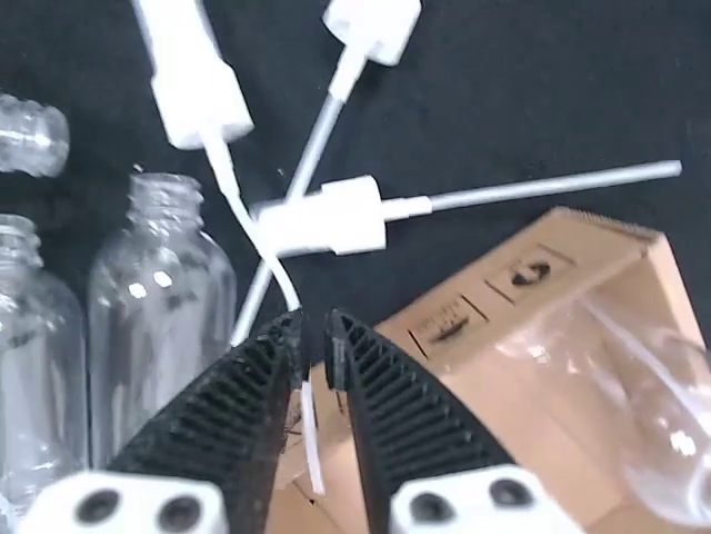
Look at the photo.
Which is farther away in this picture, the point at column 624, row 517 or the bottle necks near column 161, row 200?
The point at column 624, row 517
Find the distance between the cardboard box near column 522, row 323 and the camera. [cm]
14.5 cm
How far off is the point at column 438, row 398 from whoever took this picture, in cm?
10.0 cm
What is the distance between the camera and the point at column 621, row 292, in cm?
17.3 cm
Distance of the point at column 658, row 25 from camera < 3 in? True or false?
False
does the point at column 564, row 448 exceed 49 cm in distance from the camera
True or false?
False
